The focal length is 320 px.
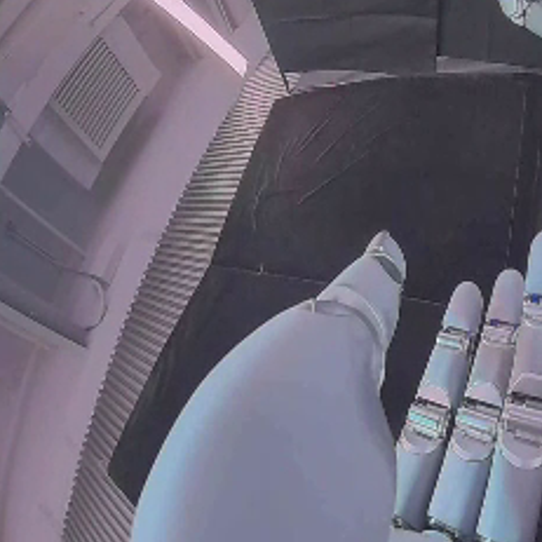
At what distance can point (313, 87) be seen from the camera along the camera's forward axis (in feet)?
4.560

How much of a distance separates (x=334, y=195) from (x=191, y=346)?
2.113ft

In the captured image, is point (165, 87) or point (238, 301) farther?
point (165, 87)

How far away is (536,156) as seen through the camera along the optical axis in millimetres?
651

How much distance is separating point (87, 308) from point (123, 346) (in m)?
0.331

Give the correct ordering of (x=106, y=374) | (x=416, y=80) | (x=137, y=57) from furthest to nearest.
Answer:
1. (x=137, y=57)
2. (x=106, y=374)
3. (x=416, y=80)

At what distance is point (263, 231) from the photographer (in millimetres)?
1166

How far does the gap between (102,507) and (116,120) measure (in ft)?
5.733

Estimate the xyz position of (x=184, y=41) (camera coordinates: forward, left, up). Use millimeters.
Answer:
(2275, 713, 1390)

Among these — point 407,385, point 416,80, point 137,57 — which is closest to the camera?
point 407,385

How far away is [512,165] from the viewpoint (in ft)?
2.253

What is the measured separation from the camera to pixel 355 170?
1.017 metres

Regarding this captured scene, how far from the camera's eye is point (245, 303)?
1.078 m

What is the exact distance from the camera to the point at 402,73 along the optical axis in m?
1.133

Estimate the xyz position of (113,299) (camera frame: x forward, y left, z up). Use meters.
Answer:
(1.625, 0.831, -0.090)

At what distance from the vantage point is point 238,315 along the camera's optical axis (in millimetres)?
1072

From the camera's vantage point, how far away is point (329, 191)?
1.047m

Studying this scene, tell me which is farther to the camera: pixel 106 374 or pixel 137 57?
pixel 137 57

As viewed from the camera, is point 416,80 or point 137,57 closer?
point 416,80

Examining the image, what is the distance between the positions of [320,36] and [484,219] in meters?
0.944

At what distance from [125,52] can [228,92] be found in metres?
0.730

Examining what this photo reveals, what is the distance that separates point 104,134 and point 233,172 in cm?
99.6

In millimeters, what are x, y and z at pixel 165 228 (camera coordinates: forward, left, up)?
(1734, 573, 191)
